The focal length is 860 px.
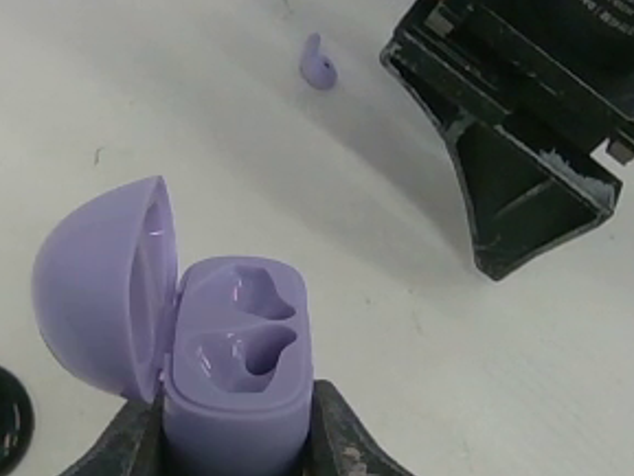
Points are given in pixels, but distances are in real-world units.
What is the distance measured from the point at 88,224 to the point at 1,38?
0.323m

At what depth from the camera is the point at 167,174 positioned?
0.384 metres

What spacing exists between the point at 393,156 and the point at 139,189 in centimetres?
29.9

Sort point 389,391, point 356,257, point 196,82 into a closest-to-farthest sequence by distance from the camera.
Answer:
1. point 389,391
2. point 356,257
3. point 196,82

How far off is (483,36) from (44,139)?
0.644ft

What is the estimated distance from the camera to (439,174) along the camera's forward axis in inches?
16.35

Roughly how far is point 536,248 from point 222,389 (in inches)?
10.36

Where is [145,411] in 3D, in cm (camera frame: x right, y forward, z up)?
(-2.5, 12.1, -2.5)

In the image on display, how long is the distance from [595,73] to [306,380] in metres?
0.227

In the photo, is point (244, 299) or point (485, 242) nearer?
point (244, 299)

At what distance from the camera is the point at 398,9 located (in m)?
0.462

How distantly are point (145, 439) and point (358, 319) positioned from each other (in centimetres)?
26.1

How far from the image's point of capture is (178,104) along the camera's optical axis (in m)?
0.404

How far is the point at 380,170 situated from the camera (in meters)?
0.409

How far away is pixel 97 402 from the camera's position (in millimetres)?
326

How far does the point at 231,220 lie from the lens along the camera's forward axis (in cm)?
37.9

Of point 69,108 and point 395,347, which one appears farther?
point 69,108

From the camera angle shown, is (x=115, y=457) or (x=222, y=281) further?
(x=222, y=281)

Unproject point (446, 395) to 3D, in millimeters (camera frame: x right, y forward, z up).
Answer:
(54, 360, -66)

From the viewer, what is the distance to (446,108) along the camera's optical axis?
0.322m

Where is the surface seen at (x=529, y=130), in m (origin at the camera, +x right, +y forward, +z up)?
(0.076, 0.316, 0.038)

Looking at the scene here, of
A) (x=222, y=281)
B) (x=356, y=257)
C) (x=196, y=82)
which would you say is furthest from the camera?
(x=196, y=82)

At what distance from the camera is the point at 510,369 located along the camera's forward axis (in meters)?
0.373
